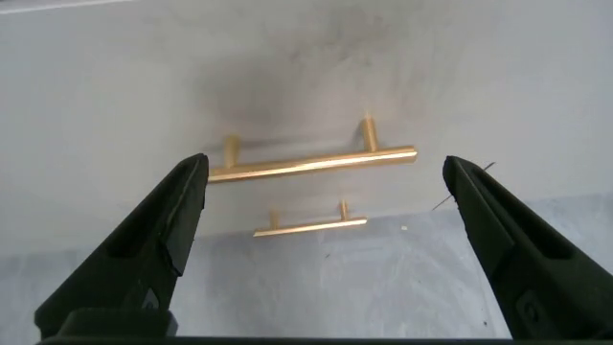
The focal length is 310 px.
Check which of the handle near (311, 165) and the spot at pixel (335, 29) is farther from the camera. the handle near (311, 165)
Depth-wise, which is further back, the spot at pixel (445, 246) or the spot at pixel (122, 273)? the spot at pixel (445, 246)
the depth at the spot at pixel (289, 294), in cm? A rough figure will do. 62 cm
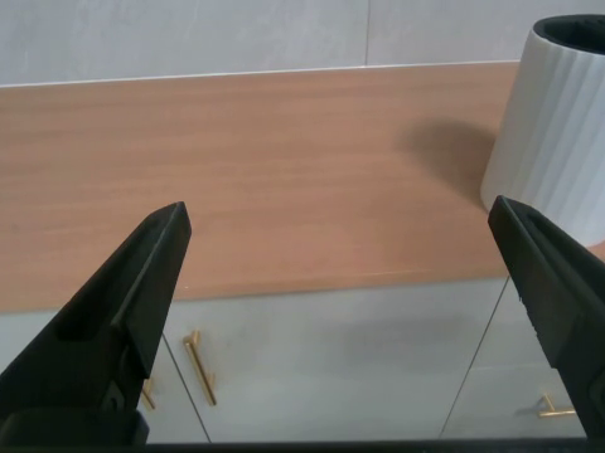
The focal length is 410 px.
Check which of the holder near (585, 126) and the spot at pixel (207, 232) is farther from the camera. the spot at pixel (207, 232)
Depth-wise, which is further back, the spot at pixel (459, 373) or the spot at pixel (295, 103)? the spot at pixel (295, 103)
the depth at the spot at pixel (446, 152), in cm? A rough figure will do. 60 cm
